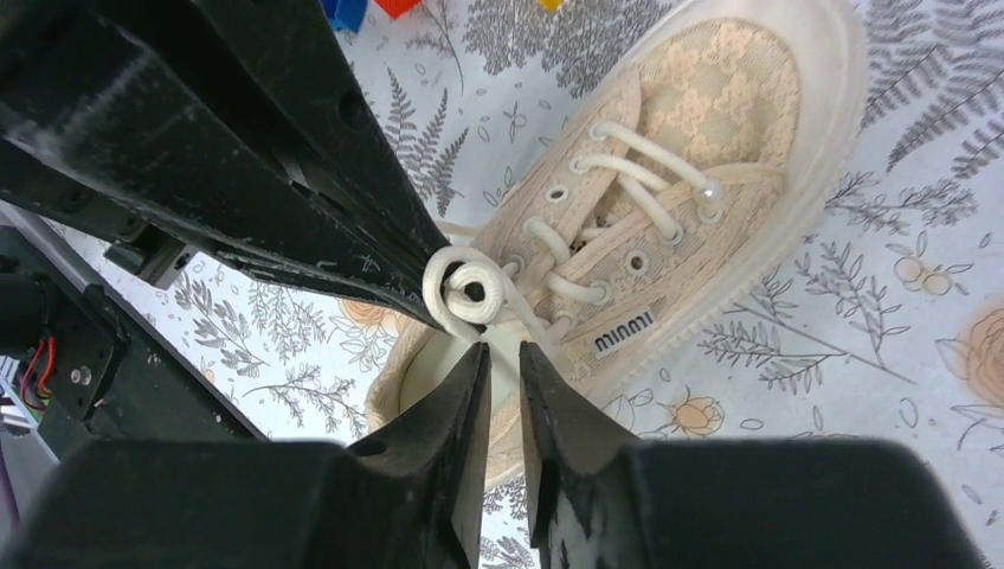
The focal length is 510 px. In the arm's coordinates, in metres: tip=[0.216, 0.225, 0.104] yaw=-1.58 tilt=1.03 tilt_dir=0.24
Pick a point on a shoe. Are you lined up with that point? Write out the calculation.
Shoe: at (667, 202)
Spot straight below the gripper: (590, 349)
Error right in the image ≈ 0.044 m
Error up in the image ≈ 0.050 m
Image right, in the arm's axes = (cos(yaw), sin(yaw)) = (cos(-1.58), sin(-1.58)) = (-0.009, -1.000)
Image up, in the arm's axes = (-sin(yaw), cos(yaw)) = (1.000, -0.009)
Move = error right × image right + error up × image up = 0.044 × (-0.009, -1.000) + 0.050 × (1.000, -0.009) = (0.050, -0.044) m
Target = tip + move = (0.216, 0.225) + (0.050, -0.044) = (0.266, 0.181) m
Length of the move = √(0.050² + (-0.044)²) = 0.067 m
Lined up (within 0.02 m)? 0.067 ≥ 0.02, so no
